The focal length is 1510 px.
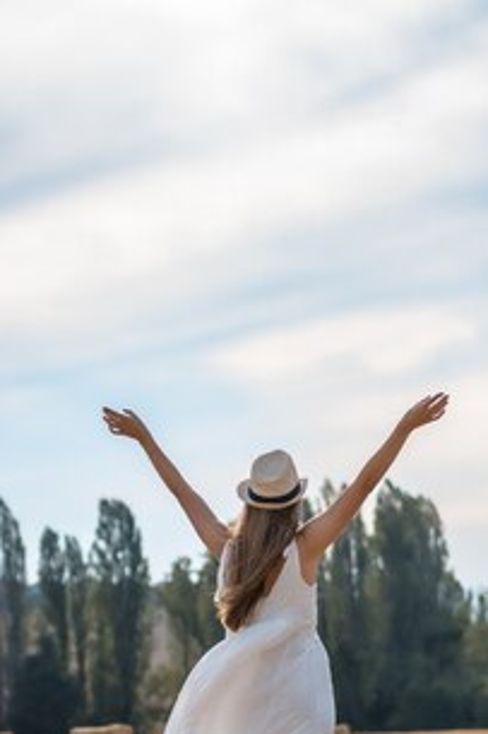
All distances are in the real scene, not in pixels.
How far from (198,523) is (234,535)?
1.13 ft

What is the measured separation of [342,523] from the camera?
7100 mm

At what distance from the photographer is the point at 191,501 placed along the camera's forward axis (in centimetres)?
757

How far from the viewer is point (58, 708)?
218 feet

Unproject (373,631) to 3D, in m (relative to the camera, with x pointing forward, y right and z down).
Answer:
(72.18, 6.26, 12.76)

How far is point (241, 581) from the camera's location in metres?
7.14

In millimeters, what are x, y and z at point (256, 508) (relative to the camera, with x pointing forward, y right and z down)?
(7227, 57, 680)

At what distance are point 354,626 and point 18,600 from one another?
54.2 ft

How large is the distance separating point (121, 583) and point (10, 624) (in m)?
5.71

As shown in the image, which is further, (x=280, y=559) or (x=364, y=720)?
(x=364, y=720)

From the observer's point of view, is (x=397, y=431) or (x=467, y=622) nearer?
(x=397, y=431)

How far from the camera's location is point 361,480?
6881 millimetres

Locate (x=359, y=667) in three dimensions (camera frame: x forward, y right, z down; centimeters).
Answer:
(7049, 544, 1418)

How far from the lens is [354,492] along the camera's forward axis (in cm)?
691

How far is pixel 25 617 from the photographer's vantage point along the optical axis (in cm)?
7311

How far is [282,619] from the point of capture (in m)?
7.13

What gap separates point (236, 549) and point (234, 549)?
0.02 m

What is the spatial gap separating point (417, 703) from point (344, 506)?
2543 inches

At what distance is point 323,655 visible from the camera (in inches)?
289

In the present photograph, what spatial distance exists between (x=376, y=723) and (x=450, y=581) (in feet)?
31.2
